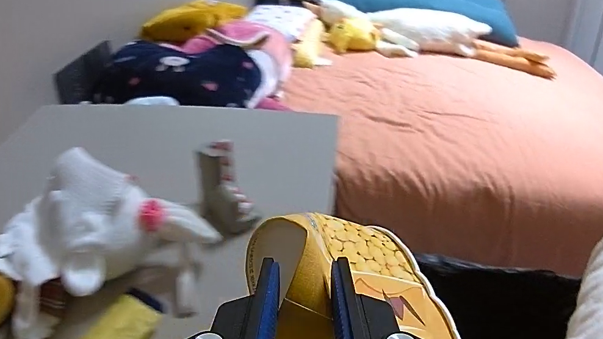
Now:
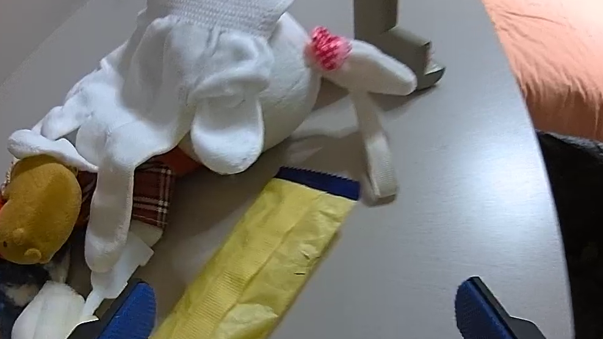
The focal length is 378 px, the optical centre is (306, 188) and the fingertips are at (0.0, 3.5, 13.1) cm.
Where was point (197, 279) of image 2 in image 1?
out of view
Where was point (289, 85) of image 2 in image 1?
[123, 242]
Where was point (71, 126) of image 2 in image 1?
[8, 251]
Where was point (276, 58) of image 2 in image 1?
[115, 226]
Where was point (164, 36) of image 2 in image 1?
[57, 205]
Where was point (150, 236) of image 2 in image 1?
[50, 321]
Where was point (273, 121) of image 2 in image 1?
[114, 263]
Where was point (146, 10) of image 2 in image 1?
[52, 179]
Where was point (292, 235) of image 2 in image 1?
[121, 331]
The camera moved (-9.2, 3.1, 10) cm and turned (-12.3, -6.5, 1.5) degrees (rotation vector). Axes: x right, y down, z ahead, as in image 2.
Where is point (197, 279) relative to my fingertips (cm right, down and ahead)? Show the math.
In image 1: out of view, so can't triangulate
Depth by eye ≈ 14.4 cm
Right of the camera ≈ -4.4 cm
Down from the camera ≈ 3.7 cm
From the fingertips = (right, down, depth) - fingertips = (-4.4, 3.7, 14.4) - (0.0, 3.5, 13.1) = (-4.4, 0.2, 1.3) cm
Would the fingertips close on that exact spot? maybe
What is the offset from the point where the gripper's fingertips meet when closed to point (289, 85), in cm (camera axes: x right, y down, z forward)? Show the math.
In image 1: (123, 242)
Lens distortion: too large to triangulate
Depth by eye ≈ 15.6 cm
Right of the camera = (x - centre x) × depth / focal length = (289 - 306) × 15.6 / 378 = -0.7 cm
Down from the camera = (y - centre y) × depth / focal length = (85 - 188) × 15.6 / 378 = -4.3 cm
From the fingertips = (right, down, depth) - fingertips = (-0.7, -4.3, 15.6) - (0.0, 3.5, 13.1) = (-0.7, -7.8, 2.5) cm
Would the fingertips close on that exact spot? no
